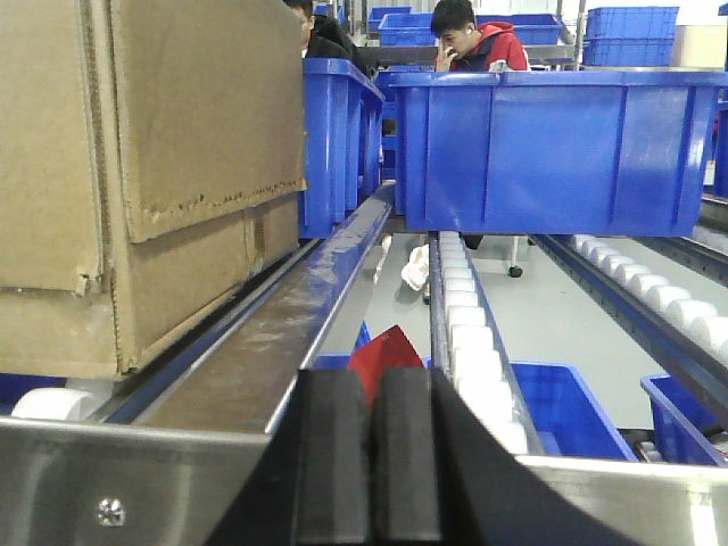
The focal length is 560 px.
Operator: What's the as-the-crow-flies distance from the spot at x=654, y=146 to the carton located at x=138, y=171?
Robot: about 55 cm
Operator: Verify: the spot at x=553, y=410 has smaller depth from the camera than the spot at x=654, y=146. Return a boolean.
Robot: false
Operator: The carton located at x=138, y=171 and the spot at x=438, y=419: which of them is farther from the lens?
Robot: the carton located at x=138, y=171
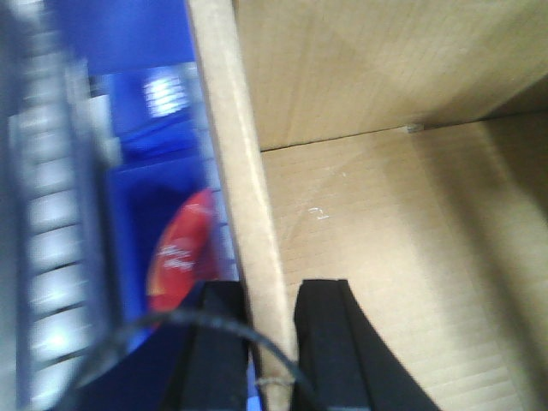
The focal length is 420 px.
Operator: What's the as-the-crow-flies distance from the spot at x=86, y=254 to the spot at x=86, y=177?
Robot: about 8 cm
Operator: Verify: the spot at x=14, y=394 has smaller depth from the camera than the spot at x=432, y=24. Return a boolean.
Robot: false
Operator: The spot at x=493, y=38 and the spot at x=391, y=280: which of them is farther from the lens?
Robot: the spot at x=391, y=280
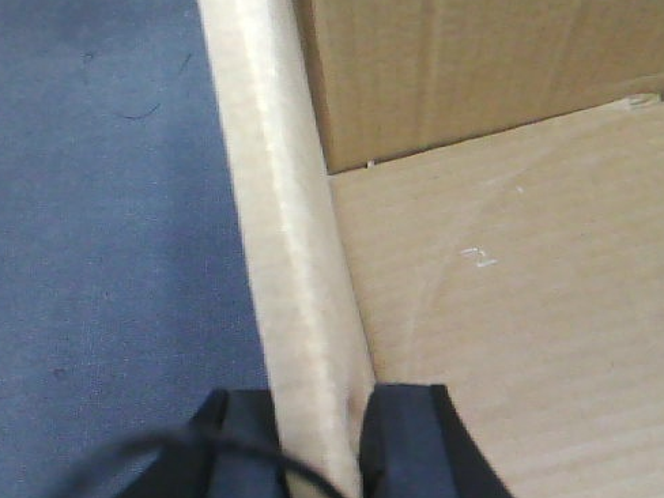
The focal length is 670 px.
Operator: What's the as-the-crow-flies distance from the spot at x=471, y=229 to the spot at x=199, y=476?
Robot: about 25 cm
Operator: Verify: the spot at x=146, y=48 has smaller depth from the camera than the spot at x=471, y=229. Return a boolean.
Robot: false
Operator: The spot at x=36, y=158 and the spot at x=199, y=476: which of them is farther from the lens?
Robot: the spot at x=36, y=158
